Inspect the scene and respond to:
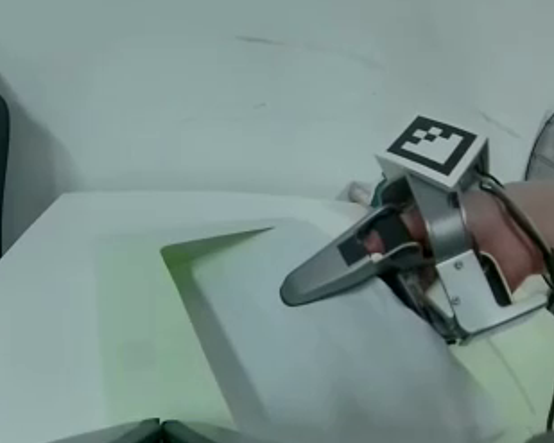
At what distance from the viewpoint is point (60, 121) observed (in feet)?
1.472

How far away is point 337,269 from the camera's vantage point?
0.700ft

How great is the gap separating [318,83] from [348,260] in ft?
1.723

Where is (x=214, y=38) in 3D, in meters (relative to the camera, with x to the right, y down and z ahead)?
(-0.094, -0.368, 0.511)

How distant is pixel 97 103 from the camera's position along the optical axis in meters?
0.470

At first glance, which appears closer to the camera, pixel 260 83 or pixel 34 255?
pixel 34 255

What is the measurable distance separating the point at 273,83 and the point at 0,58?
1.882 feet

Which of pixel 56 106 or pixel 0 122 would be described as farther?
pixel 56 106

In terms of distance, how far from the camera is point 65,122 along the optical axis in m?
0.456

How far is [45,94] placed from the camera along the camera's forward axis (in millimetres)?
416

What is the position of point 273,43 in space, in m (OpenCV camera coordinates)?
(0.017, -0.364, 0.556)

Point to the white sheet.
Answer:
(357, 370)

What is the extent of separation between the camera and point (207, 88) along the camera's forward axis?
546 mm

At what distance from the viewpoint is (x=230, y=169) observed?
633 mm

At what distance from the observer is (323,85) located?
627 millimetres

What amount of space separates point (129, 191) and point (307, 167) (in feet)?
1.384

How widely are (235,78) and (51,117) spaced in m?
0.396
